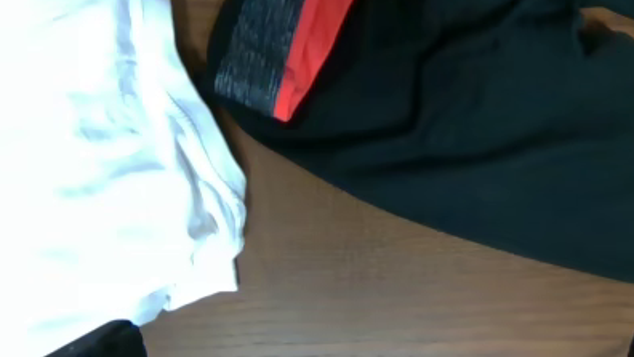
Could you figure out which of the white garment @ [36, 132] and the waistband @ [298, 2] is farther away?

The waistband.

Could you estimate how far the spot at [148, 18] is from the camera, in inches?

12.2 in.

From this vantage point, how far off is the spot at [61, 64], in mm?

283 mm.

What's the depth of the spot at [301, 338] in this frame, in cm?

33.3 cm.

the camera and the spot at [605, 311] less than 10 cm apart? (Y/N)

N.

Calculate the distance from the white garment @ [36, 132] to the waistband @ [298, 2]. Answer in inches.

6.6 in.

